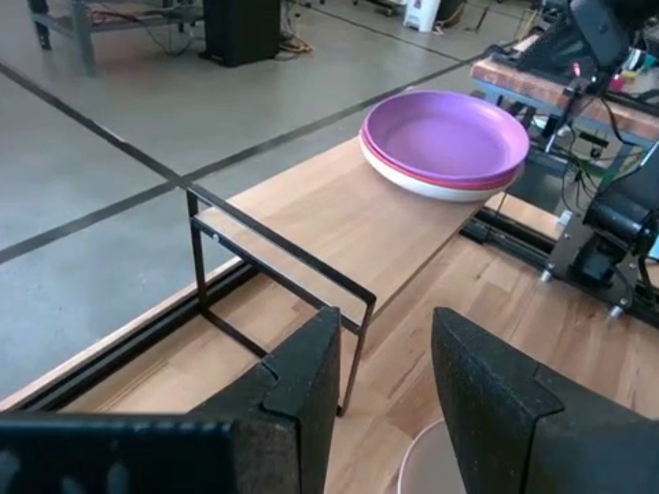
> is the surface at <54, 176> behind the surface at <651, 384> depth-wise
yes
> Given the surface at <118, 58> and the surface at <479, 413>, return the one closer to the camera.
the surface at <479, 413>
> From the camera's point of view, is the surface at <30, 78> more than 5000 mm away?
no
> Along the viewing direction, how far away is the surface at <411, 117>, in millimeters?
588 mm
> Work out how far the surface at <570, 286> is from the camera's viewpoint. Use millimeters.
662 mm
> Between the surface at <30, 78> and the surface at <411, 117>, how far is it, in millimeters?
3240 mm
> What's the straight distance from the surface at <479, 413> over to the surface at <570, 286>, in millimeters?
680 mm
